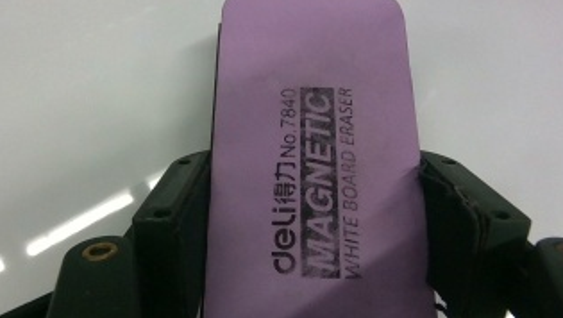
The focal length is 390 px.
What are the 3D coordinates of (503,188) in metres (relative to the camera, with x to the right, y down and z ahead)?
(0.071, 0.009, 0.124)

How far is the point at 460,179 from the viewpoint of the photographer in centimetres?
7.8

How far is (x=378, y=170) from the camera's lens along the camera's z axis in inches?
3.34

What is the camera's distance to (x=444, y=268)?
2.96 inches

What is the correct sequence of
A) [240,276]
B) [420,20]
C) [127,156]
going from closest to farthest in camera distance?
[240,276], [127,156], [420,20]

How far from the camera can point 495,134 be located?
0.428 ft

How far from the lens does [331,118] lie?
0.290 ft

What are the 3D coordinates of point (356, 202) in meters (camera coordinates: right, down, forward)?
(0.016, 0.009, 0.082)

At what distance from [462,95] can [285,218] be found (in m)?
0.089

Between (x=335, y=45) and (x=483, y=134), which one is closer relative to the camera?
(x=335, y=45)

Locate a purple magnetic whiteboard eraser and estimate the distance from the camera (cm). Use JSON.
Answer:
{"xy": [313, 186], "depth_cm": 8.3}

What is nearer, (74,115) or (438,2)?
(74,115)

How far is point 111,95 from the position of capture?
0.130m

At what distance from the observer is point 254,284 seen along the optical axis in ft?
0.250

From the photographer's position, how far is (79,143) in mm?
124

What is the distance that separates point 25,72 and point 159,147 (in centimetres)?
5.6

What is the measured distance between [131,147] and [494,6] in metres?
0.142

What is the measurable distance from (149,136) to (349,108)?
0.069m
